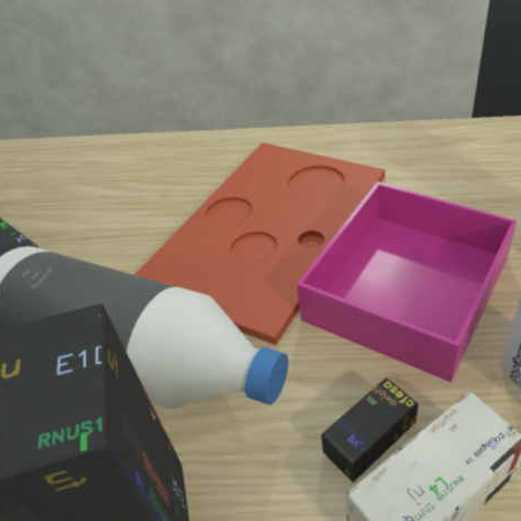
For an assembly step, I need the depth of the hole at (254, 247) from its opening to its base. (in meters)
0.003
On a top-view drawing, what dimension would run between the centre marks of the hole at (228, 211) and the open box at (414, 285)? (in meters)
0.167
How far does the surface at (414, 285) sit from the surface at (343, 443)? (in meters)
0.144
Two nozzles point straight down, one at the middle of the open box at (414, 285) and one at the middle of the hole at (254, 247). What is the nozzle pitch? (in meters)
0.124
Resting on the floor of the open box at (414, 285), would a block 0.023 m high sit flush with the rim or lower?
Yes.
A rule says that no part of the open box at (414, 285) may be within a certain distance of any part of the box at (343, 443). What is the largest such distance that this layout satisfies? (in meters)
0.028
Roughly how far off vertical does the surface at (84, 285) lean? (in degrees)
89
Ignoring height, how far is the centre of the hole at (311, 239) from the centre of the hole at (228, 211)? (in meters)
0.081
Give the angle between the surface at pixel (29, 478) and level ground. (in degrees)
90
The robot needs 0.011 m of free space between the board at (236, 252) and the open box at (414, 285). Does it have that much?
No.
